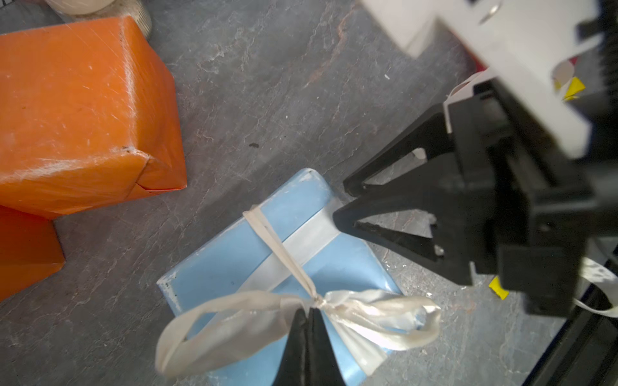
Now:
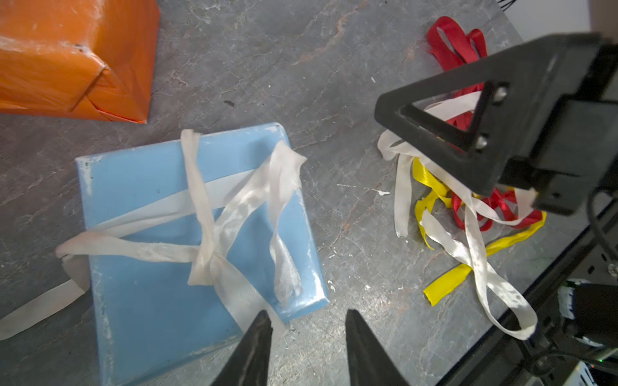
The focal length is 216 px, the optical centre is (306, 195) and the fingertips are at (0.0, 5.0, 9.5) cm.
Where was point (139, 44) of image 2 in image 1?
[166, 119]
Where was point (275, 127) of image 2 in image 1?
[309, 174]
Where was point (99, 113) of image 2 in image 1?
[148, 192]
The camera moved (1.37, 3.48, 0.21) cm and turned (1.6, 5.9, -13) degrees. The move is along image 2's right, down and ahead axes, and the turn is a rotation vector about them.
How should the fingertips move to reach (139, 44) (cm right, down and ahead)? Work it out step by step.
Match in image 1: (166, 119)
Lens distortion: small, but non-square pixels can throw off triangulation
Depth ≈ 20.0 cm
Right of the camera ≈ -15.5 cm
Down from the camera ≈ -13.1 cm
Offset = (right, down, depth) - fingertips = (-15.5, -13.1, 20.0) - (0.0, 5.0, 9.5) = (-15.5, -18.1, 10.5) cm
Between the fingers? no
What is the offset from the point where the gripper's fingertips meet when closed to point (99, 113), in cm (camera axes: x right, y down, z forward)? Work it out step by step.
Match in image 1: (148, 192)
Lens distortion: small, but non-square pixels can throw off triangulation
Depth ≈ 19.6 cm
Right of the camera ≈ -18.8 cm
Down from the camera ≈ -7.0 cm
Offset = (right, down, depth) - fingertips = (-18.8, -7.0, 19.6) - (0.0, 5.0, 9.5) = (-18.8, -12.0, 10.1) cm
Between the fingers? no
